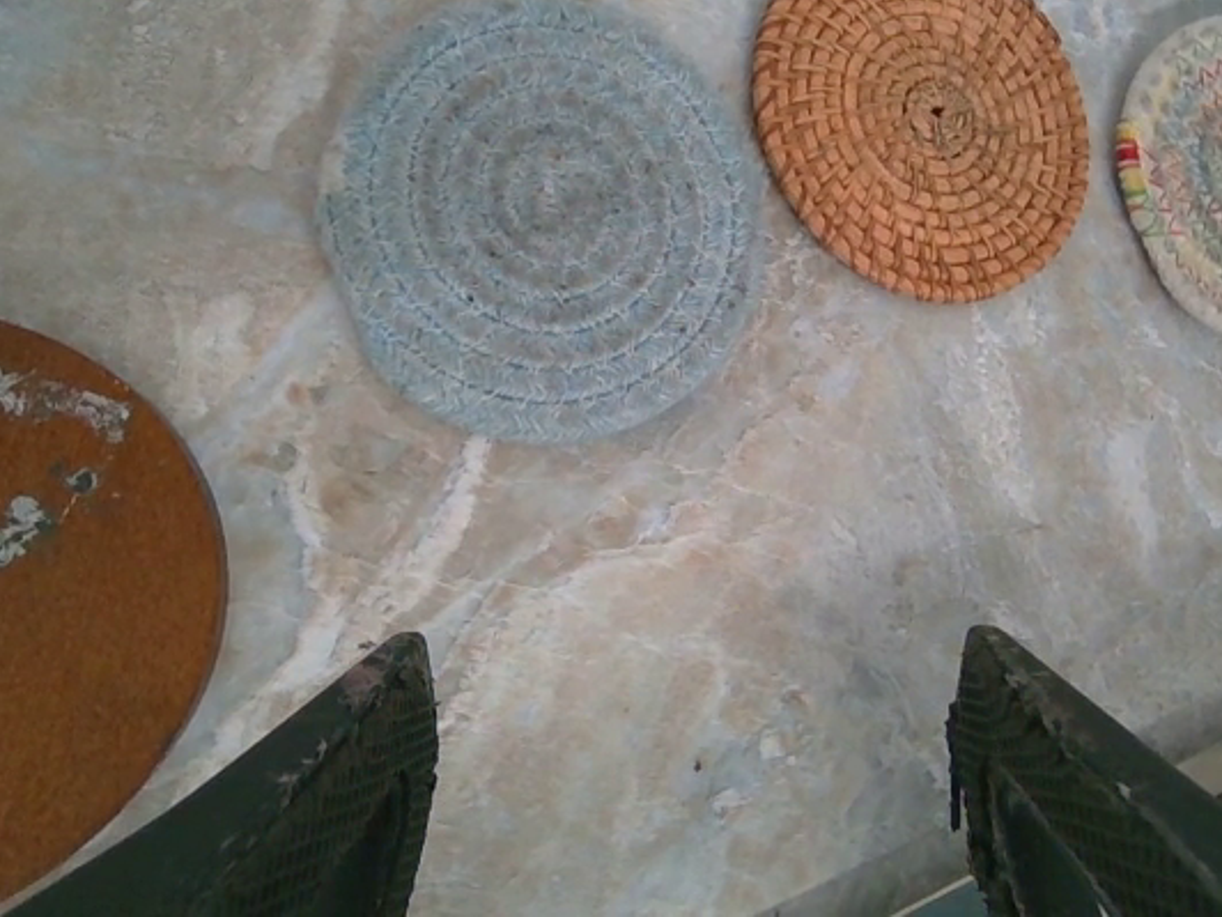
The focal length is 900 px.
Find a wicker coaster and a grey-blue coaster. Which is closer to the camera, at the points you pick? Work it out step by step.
Wicker coaster: at (922, 125), depth ≈ 24.9 cm
Grey-blue coaster: at (538, 210), depth ≈ 21.0 cm
Depths: 21.0 < 24.9
Closer to the camera: grey-blue coaster
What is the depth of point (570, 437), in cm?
20.3
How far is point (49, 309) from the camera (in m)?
0.181
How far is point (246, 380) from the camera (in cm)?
19.0
